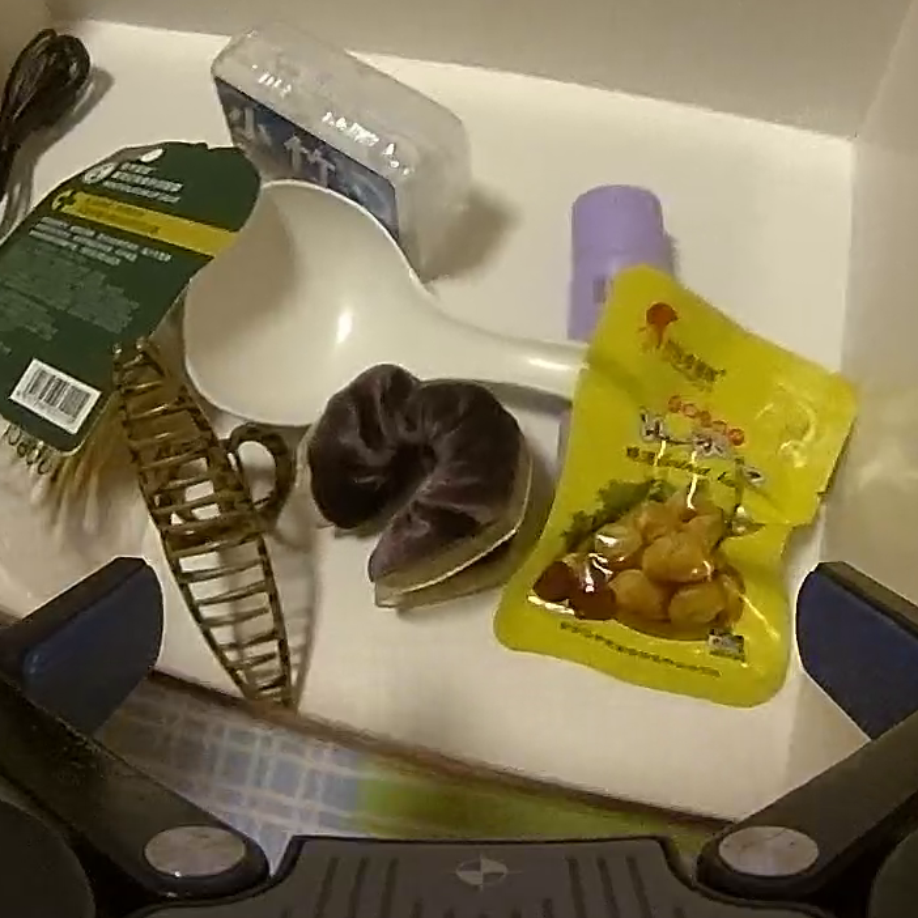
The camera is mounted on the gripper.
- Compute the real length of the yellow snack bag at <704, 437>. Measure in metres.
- About 0.105 m, I think.
